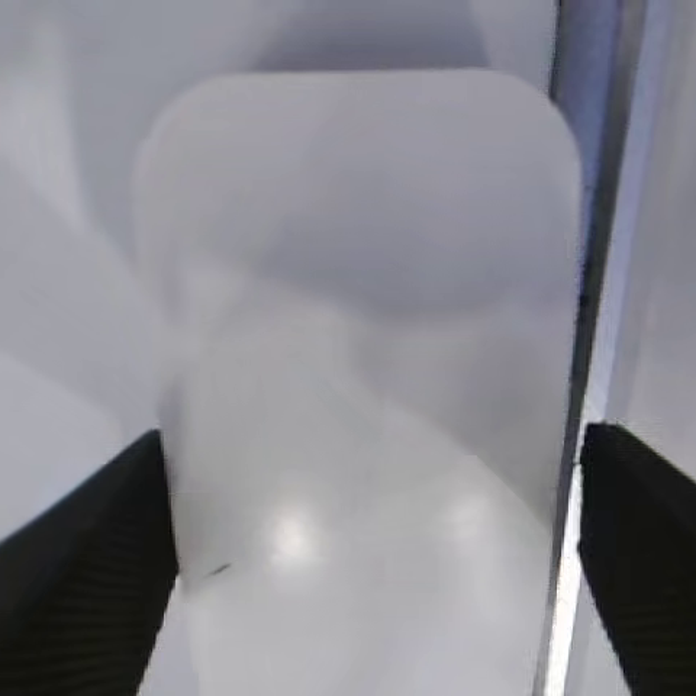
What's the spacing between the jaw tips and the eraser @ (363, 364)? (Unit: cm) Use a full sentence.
The gap from the gripper tips to the eraser @ (363, 364) is around 2.1 cm.
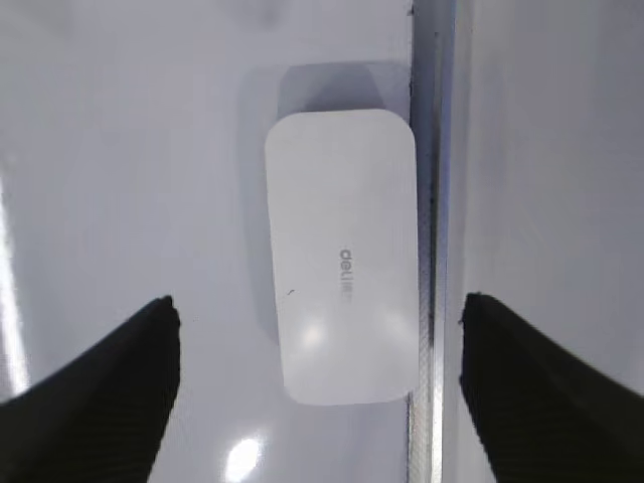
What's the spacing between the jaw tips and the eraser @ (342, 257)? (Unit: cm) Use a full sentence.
The gap from the gripper tips to the eraser @ (342, 257) is around 9.9 cm.
